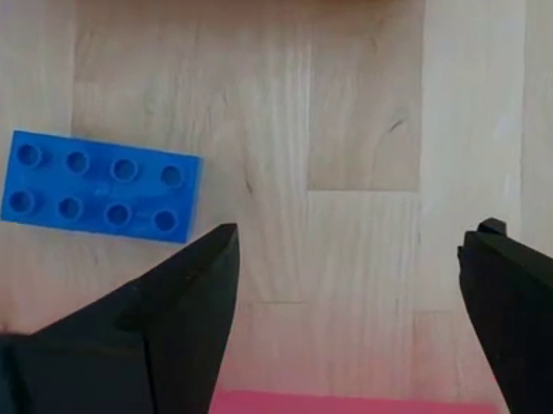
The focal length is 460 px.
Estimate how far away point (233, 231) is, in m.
0.101
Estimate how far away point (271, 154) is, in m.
0.184
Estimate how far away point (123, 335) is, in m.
0.057
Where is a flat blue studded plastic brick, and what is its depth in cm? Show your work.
Location: (100, 186)
Edges: (5, 174), (195, 201)
Size in pixels = √((195 − 5)² + (201 − 174)²) = 192 px
Actual size ≈ 6.3 cm
Distance = focal length × actual size ÷ size in pixels = 460 × 6.3 ÷ 192 = 15.1 cm
